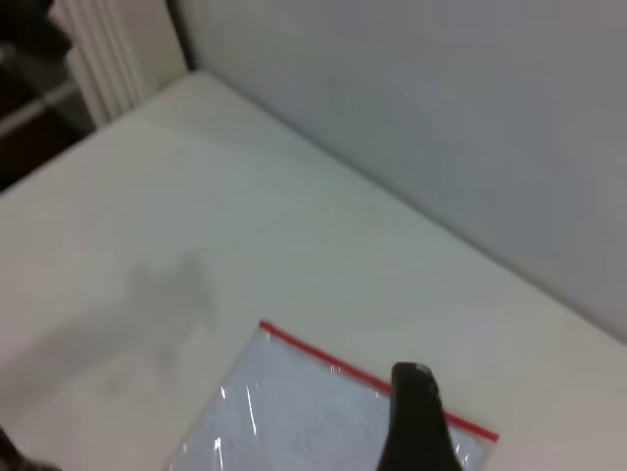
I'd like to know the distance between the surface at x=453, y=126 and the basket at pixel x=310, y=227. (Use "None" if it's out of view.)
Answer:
None
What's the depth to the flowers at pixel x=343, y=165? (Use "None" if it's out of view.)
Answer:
None
Please tell me the depth of the grey wall at pixel x=440, y=117 as seen from the camera. (Use "None" if it's out of view.)
Answer:
723 millimeters
I'm trying to tell which is farther from the camera, the surface at x=617, y=129 or the surface at x=195, y=65.
Answer:
the surface at x=195, y=65
For this image, determine the depth of the zipper at pixel x=324, y=355. (Use "None" if it's out of view.)
Answer:
763 millimeters
What depth does the camera see the surface at x=455, y=130 at?
Answer:
721 millimeters
distance the bag at pixel x=284, y=411 and the surface at x=361, y=388
(Use "None" if it's out of view.)
Answer:
99 millimeters
